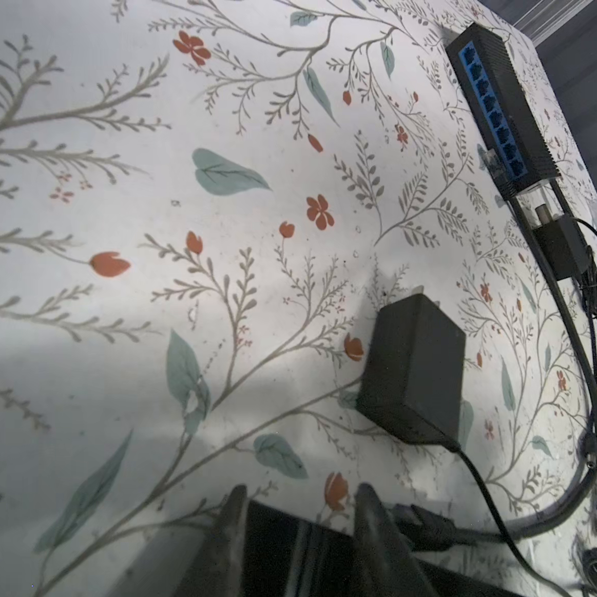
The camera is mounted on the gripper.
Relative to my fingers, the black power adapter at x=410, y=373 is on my right.
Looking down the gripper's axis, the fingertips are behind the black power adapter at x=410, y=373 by 0.044 m.
